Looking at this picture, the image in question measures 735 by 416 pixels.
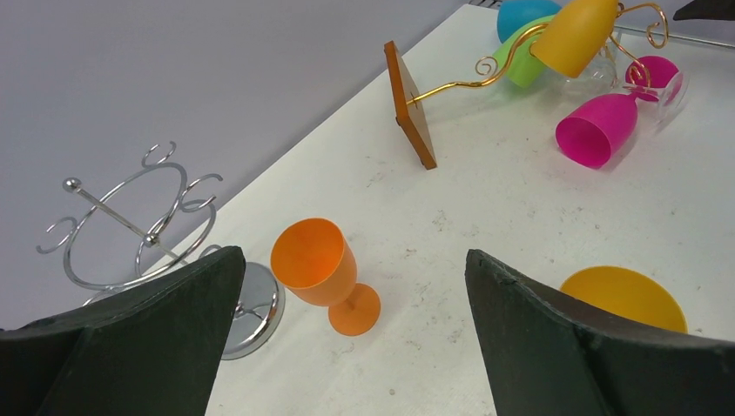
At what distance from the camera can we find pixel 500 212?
544 millimetres

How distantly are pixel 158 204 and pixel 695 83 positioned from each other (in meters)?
0.885

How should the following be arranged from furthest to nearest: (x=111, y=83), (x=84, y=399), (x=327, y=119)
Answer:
(x=327, y=119)
(x=111, y=83)
(x=84, y=399)

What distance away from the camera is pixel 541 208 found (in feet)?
1.739

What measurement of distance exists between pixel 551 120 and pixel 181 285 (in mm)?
648

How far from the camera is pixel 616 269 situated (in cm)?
29.6

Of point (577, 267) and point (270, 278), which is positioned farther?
point (270, 278)

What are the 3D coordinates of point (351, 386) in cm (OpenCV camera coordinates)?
(-2.0, 22.0, 45.8)

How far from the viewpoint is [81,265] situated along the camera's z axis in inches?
23.30

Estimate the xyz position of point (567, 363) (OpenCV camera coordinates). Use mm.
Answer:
(39, 30, 72)

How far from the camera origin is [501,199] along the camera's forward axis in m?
0.556

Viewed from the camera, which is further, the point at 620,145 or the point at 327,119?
the point at 327,119

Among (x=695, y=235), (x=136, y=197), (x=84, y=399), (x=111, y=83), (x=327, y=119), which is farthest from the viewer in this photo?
(x=327, y=119)

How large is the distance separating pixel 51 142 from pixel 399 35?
653 millimetres

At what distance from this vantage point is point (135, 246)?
640 mm

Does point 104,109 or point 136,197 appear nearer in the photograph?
point 104,109

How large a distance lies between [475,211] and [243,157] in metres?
0.431

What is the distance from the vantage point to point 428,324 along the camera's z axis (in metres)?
0.478

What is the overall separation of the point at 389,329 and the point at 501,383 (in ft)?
1.295

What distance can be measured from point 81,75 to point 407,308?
0.516 m

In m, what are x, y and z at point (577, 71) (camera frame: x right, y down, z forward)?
(0.294, -0.190, 0.524)

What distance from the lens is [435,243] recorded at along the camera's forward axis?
544 mm

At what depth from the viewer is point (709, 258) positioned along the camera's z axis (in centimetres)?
43.4
